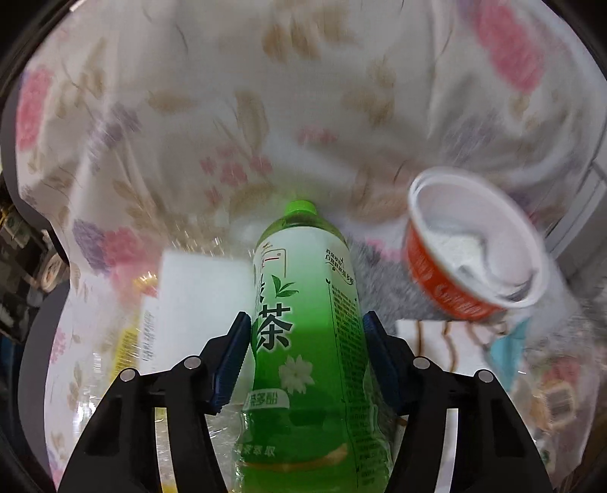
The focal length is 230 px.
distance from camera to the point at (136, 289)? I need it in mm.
around 208 mm
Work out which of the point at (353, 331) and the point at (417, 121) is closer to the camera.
the point at (353, 331)
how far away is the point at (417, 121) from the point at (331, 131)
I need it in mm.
around 69 mm
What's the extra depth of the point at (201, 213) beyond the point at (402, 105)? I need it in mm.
around 53 mm
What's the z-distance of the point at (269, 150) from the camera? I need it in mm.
around 153 mm
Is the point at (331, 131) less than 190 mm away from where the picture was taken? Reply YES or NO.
YES
